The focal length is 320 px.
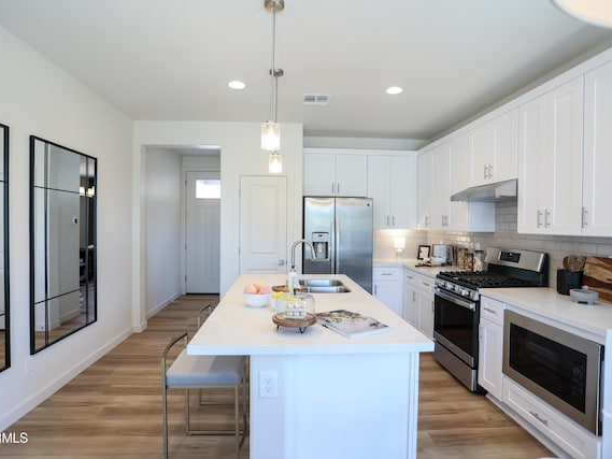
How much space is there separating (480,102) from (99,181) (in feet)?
13.3

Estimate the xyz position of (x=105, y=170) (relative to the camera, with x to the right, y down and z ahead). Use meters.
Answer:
(-2.14, -0.63, 3.34)

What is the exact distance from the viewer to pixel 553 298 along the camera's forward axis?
2307mm

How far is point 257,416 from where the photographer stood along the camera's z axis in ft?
4.82

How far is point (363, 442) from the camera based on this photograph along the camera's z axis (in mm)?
1543

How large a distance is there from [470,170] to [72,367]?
13.9 ft

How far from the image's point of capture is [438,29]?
211 cm

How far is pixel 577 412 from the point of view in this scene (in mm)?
1817

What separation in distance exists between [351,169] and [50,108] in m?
3.31

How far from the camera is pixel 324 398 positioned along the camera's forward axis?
152 cm

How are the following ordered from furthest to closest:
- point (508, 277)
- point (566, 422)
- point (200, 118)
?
point (200, 118) → point (508, 277) → point (566, 422)

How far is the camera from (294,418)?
1505 mm

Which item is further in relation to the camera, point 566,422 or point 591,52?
point 591,52

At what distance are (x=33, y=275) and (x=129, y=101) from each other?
1977 mm

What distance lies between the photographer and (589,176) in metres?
2.07

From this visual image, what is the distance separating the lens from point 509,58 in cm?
250

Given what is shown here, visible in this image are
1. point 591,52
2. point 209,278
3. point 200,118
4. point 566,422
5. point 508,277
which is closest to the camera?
point 566,422

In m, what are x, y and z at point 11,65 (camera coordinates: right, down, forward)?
(-2.04, -1.14, 2.14)

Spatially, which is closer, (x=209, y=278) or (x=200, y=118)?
(x=200, y=118)

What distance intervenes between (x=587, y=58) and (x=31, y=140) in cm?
418

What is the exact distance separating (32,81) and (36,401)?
242 cm

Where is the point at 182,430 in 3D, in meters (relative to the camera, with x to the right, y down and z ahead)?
(-0.84, 1.37, 2.15)

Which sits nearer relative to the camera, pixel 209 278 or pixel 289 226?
pixel 289 226
